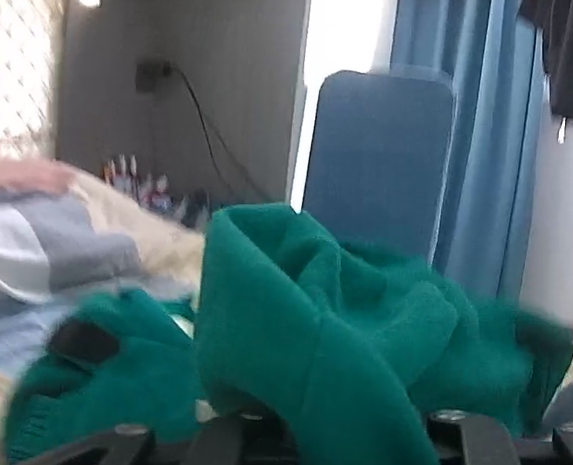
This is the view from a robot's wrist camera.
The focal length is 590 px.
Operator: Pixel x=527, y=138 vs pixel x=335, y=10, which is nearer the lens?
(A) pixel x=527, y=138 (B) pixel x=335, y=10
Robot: (B)
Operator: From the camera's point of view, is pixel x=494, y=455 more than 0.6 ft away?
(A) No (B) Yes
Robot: (A)
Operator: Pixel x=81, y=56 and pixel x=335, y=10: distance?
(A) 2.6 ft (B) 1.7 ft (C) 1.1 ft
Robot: (A)
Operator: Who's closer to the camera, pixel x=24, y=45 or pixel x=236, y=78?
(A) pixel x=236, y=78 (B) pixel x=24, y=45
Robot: (B)
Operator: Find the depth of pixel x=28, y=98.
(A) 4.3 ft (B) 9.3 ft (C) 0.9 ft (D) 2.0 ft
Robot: (A)
